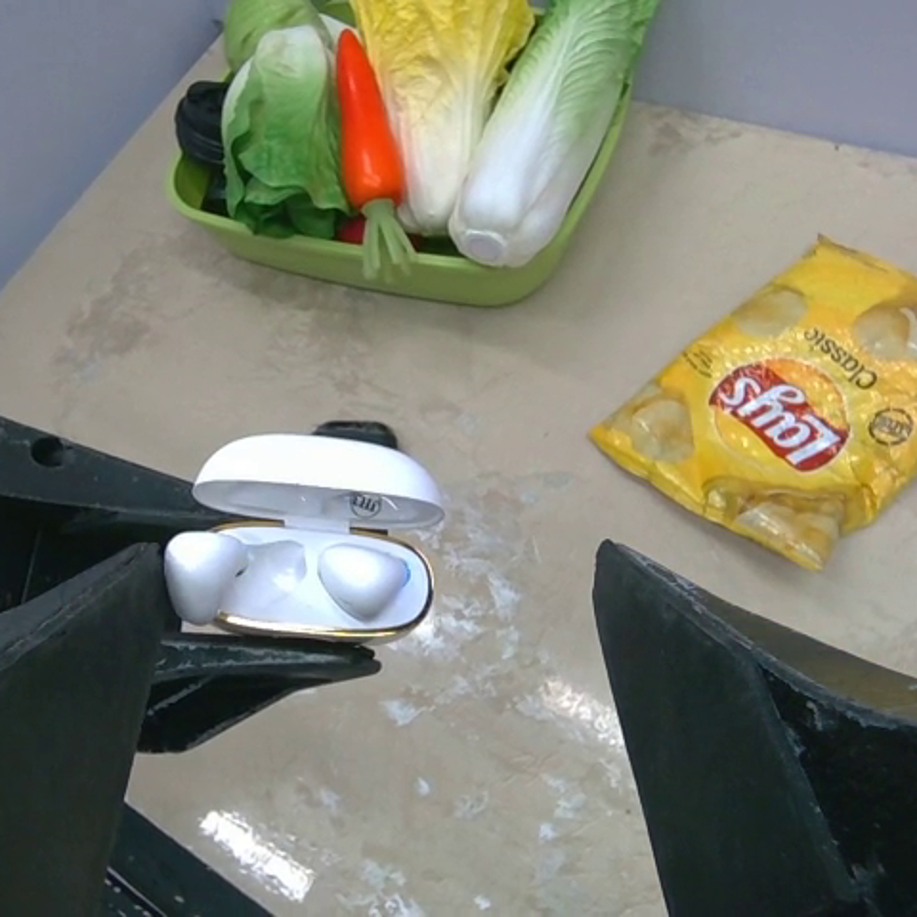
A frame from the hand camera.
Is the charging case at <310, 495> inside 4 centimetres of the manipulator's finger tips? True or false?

True.

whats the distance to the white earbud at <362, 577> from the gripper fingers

Distance is 1 centimetre.

